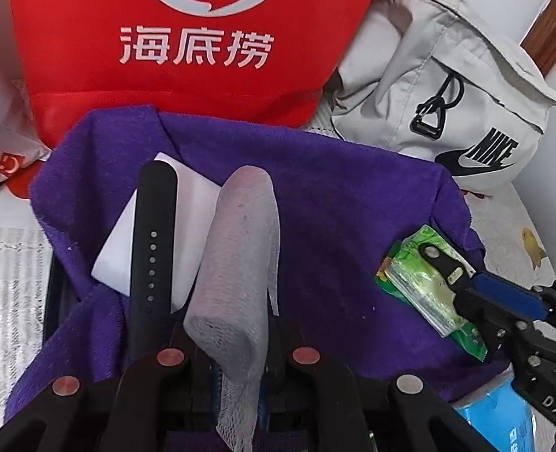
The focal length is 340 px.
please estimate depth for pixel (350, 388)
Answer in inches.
Pixel (350, 388) lies at roughly 3 inches from the camera.
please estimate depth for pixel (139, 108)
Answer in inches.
Pixel (139, 108) lies at roughly 8 inches from the camera.
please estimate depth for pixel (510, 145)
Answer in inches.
Pixel (510, 145) lies at roughly 12 inches from the camera.
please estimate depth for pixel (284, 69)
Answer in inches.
Pixel (284, 69) lies at roughly 9 inches from the camera.
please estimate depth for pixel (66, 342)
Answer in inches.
Pixel (66, 342) lies at roughly 5 inches from the camera.
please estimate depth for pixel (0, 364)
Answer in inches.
Pixel (0, 364) lies at roughly 5 inches from the camera.
